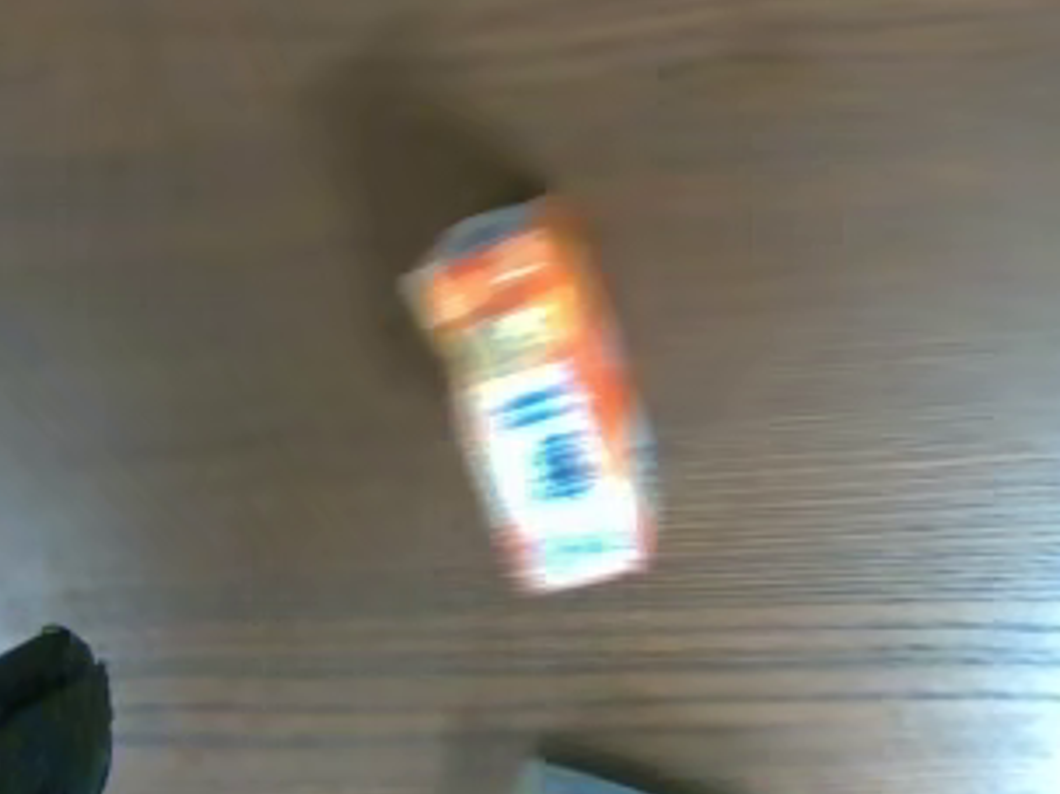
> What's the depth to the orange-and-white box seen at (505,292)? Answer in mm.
about 215 millimetres
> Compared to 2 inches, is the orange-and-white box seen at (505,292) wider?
nope
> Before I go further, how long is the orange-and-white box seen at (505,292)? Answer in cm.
about 7.6 centimetres
